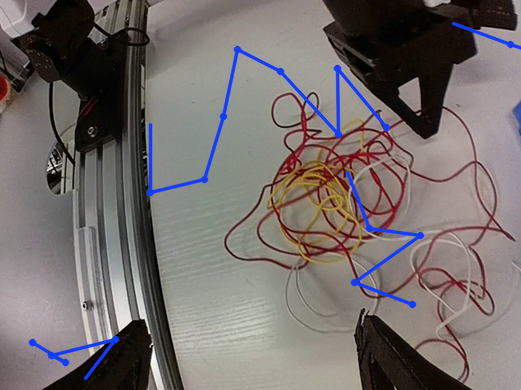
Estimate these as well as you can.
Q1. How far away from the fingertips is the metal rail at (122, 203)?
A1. 223 mm

